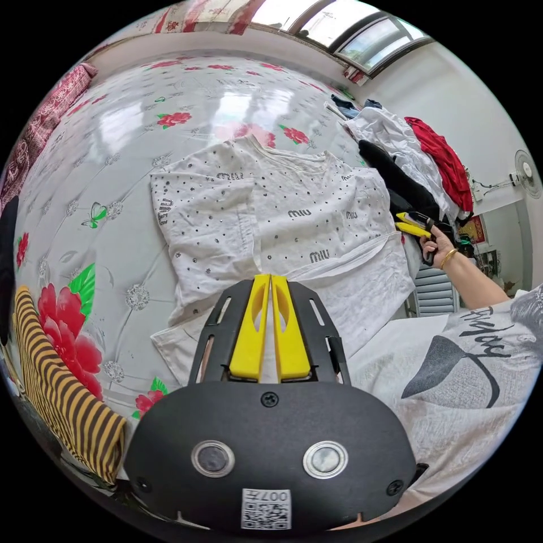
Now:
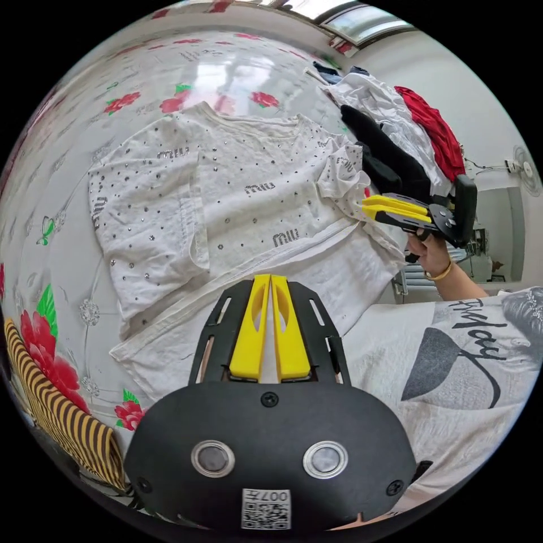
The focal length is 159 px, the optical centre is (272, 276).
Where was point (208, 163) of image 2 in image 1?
[260, 188]
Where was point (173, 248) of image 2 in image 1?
[234, 251]
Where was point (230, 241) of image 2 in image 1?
[277, 253]
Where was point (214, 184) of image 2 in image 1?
[264, 206]
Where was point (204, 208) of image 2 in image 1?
[258, 224]
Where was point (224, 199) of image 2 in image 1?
[272, 219]
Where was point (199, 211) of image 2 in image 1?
[255, 226]
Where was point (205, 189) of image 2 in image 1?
[257, 209]
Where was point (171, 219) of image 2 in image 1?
[231, 228]
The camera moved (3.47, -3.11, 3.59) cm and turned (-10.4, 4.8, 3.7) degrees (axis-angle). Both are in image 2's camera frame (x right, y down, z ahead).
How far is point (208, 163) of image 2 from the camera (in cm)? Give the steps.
In image 1: (260, 188)
Lens distortion: too large to triangulate
Estimated depth ≈ 16.7 cm
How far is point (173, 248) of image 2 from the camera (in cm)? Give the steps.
In image 1: (234, 251)
Lens distortion: too large to triangulate
Estimated depth ≈ 14.1 cm
